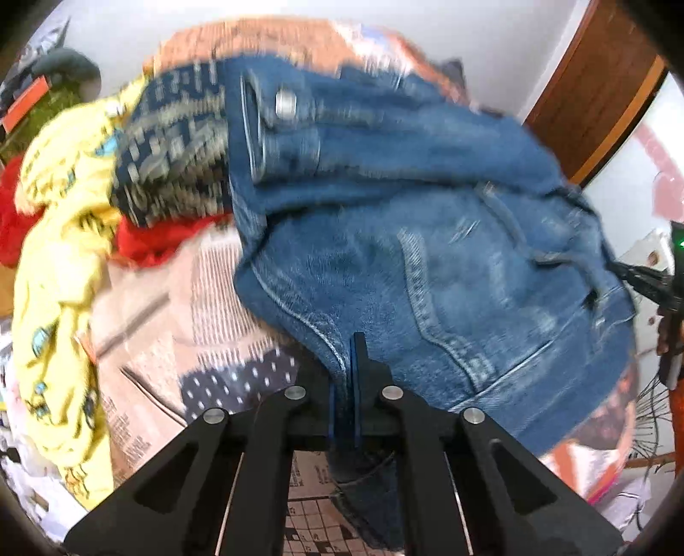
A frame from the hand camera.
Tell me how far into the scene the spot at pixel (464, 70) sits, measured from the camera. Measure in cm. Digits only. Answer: 122.0
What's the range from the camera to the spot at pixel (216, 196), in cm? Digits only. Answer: 21.5
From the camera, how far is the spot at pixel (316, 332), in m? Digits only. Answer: 0.141
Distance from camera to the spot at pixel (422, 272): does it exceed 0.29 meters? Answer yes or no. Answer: No
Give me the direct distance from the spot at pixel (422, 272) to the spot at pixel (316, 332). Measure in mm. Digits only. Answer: 77
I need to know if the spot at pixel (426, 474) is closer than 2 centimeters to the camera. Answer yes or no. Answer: No
